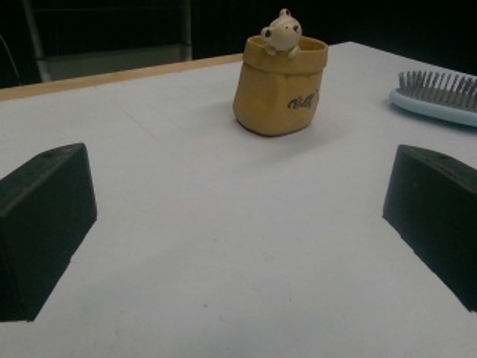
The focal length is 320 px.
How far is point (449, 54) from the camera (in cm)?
110.9
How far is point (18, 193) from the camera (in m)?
0.064
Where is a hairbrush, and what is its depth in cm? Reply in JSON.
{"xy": [455, 102], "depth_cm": 35.4}
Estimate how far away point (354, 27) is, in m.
1.421
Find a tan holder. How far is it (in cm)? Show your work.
Position in the image: (278, 88)
Edges: (269, 136), (286, 53)
Size in the image = √((286 - 269)² + (136 - 53)²) = 85 px
Real size ≈ 7.4 cm
Depth = focal length × real size / size in the image = 320 × 7.4 / 85 = 27.9 cm
